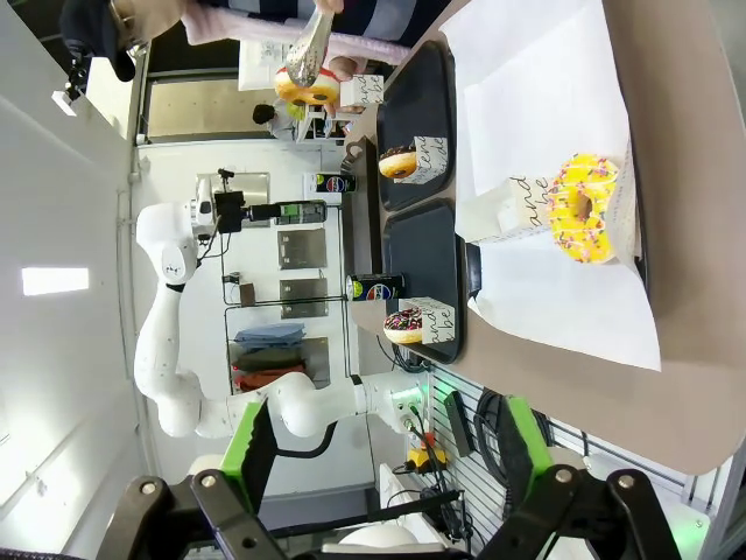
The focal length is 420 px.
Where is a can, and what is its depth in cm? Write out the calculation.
Location: (328, 183)
Edges: (316, 183), (356, 183)
Apparent span = 356 - 316 = 40 px
True span ≈ 11.0 cm
Distance = focal length · true span / apparent span = 420 · 11.0 / 40 = 115.5 cm
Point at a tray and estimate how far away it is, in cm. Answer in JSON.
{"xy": [421, 242], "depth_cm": 75.9}
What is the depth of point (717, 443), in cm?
23.0
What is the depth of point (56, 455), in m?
2.032
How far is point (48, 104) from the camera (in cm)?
219.7
